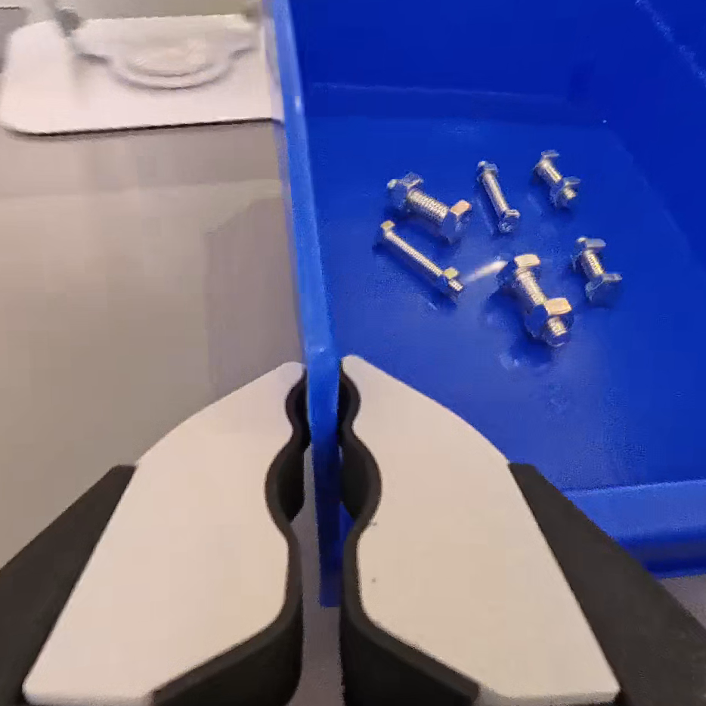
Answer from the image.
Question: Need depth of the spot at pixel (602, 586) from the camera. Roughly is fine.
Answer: 3in

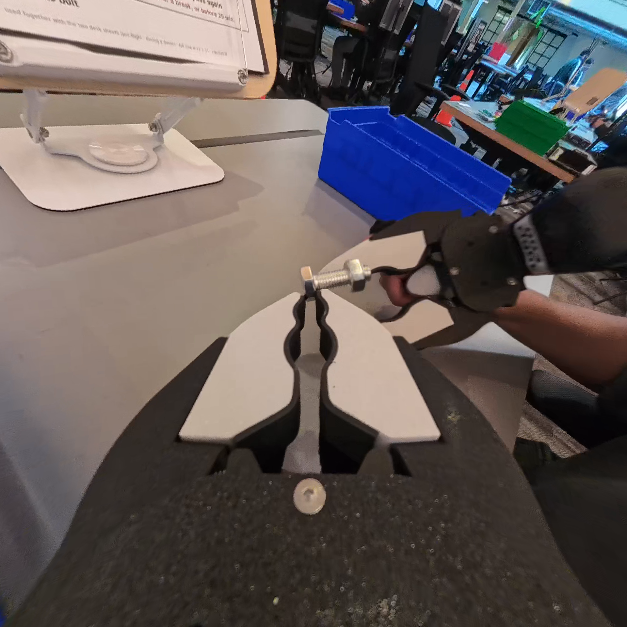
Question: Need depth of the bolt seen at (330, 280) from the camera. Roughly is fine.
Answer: 5in

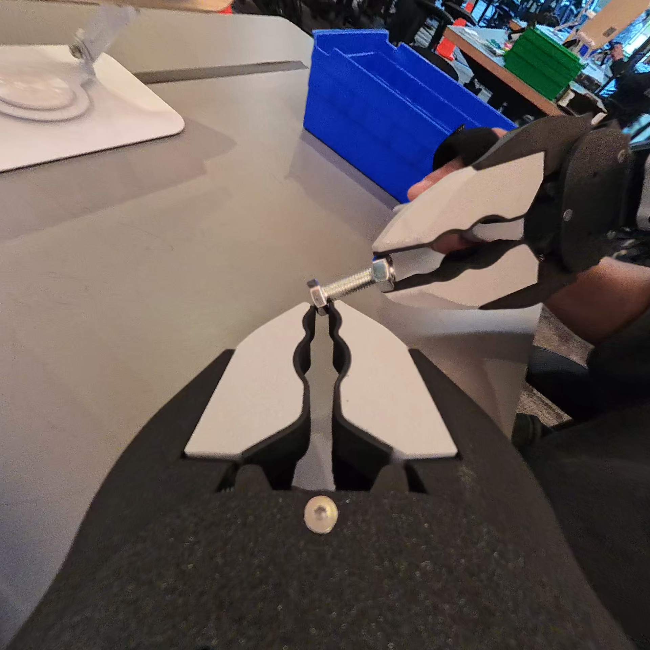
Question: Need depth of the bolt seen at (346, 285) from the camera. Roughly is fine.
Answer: 5in

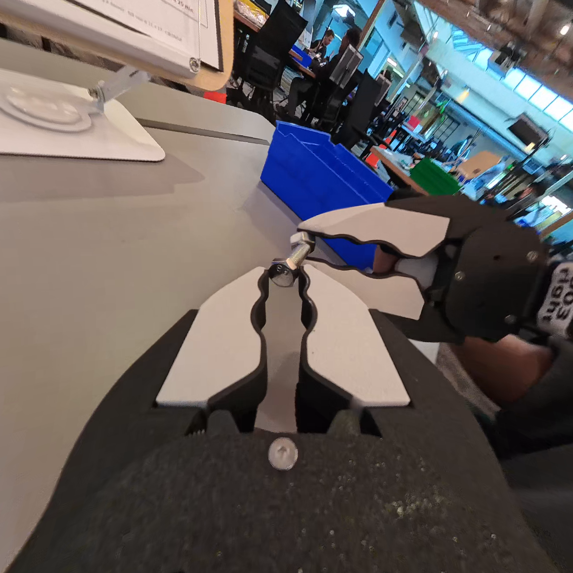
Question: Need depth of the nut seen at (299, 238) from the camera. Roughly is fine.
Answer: 6in

